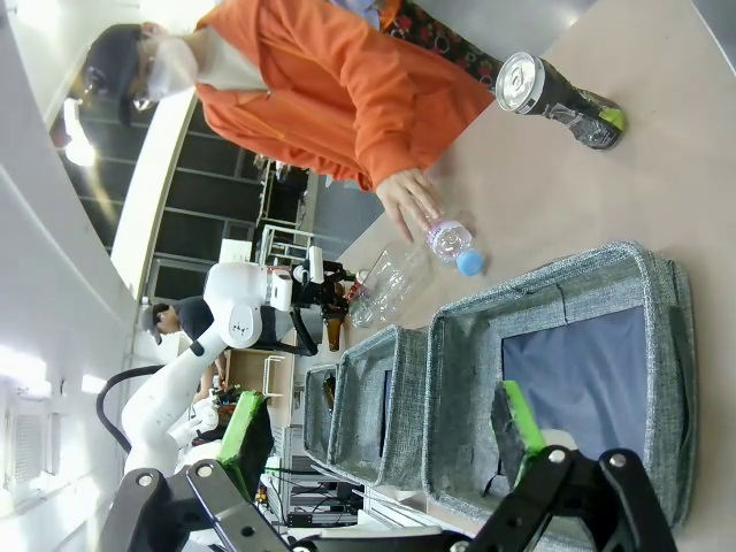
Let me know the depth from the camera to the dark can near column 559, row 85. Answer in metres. 0.293 metres
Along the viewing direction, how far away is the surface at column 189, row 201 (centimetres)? 531.1 centimetres
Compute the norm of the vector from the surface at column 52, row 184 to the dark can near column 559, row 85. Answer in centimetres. 334.7 centimetres
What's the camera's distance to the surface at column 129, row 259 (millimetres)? 4808 millimetres
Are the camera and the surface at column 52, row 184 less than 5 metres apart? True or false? true
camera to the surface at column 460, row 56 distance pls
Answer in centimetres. 134.9 centimetres
